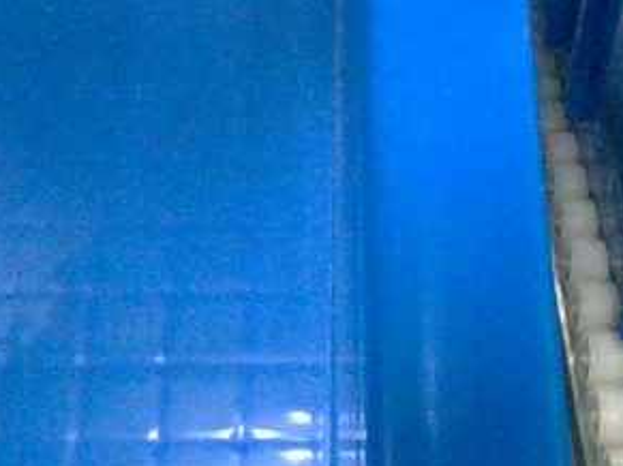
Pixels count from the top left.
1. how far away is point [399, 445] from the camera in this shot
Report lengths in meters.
0.070 meters
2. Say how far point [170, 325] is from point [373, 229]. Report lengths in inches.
6.8 inches
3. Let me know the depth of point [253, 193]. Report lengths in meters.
0.259 meters
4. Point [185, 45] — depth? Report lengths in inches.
11.0 inches
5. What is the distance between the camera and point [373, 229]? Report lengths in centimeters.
7.8 centimeters
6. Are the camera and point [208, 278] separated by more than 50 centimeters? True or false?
False
